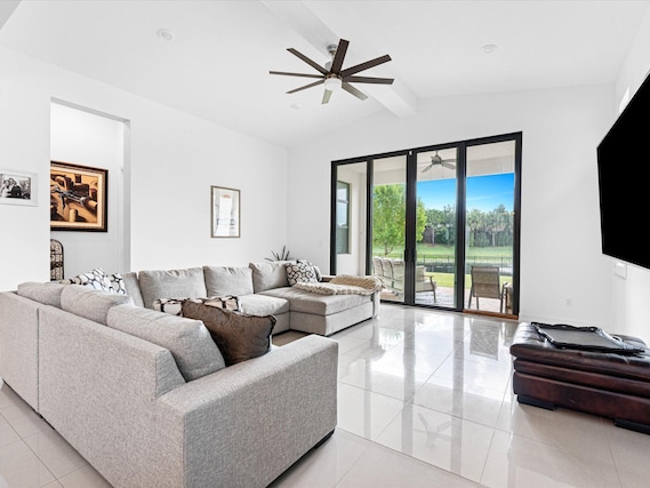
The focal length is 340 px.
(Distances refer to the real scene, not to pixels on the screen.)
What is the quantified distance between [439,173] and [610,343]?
379cm

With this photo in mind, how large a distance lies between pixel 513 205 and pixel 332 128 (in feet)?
11.8

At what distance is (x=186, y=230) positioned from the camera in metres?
5.54

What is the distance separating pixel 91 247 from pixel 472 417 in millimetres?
6007

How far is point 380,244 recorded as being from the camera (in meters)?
6.40

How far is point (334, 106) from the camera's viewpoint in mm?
5963

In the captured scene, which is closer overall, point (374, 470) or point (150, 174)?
point (374, 470)

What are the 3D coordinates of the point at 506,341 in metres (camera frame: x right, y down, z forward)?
(2.11, 1.13, 3.94)

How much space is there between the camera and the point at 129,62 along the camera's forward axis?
417 cm

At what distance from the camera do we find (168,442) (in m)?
1.26

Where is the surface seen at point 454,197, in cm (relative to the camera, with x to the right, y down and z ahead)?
(210, -76, 554)

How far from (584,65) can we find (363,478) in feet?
16.2

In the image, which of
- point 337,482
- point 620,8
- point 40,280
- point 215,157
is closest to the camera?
point 337,482

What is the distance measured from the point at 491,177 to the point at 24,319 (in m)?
5.60

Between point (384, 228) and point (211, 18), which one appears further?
point (384, 228)

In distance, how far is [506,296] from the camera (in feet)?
16.8

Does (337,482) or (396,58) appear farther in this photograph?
(396,58)

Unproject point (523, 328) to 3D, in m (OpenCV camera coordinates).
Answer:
(1.70, 0.72, 2.90)

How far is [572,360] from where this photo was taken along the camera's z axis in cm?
228

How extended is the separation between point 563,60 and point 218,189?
5.23 meters

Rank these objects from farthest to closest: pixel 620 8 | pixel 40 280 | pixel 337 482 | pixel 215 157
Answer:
pixel 215 157 → pixel 40 280 → pixel 620 8 → pixel 337 482

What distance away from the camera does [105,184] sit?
5.87 m

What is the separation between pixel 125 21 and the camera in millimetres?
3527
